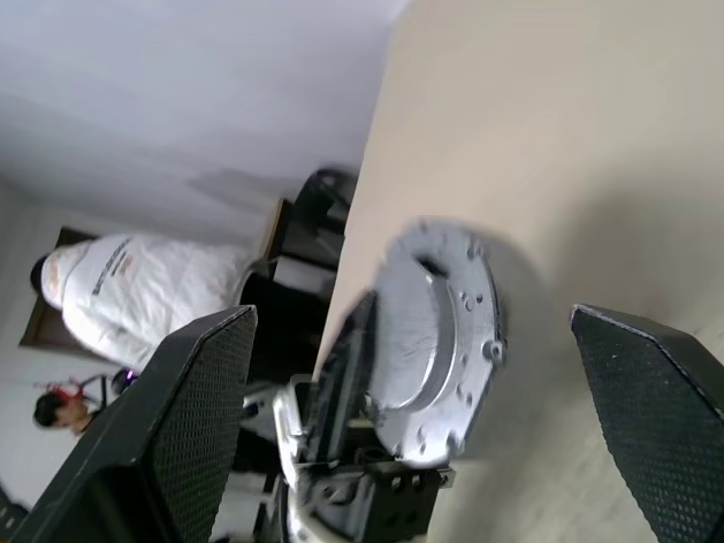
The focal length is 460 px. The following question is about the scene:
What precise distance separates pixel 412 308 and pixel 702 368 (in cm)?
9.8

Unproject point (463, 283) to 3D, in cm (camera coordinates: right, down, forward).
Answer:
(3.3, 0.4, 14.9)

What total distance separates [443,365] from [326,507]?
0.089 meters

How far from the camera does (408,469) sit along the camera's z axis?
0.605 feet

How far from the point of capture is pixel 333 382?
183 millimetres

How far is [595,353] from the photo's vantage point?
92mm

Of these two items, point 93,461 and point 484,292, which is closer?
point 93,461

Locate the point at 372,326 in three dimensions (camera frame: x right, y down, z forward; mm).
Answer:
(4, 21, 175)

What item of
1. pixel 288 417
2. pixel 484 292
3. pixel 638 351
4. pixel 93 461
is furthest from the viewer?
pixel 288 417

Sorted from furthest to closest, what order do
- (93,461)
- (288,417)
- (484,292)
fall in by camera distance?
(288,417) > (484,292) > (93,461)

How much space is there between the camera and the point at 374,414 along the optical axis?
0.183m

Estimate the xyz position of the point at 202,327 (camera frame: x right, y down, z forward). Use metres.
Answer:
(-0.029, 0.010, 0.083)

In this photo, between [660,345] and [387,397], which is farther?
[387,397]

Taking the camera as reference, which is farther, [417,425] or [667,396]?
[417,425]

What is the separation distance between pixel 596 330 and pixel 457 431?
68 millimetres

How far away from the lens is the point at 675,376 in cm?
6.8

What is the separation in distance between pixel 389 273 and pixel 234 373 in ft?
0.314

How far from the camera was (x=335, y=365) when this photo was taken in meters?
0.182

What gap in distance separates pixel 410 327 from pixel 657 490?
0.094 m

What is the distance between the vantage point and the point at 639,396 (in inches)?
3.04

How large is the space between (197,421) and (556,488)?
0.772 feet

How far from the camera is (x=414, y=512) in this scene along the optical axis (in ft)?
0.638

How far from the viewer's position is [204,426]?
72mm
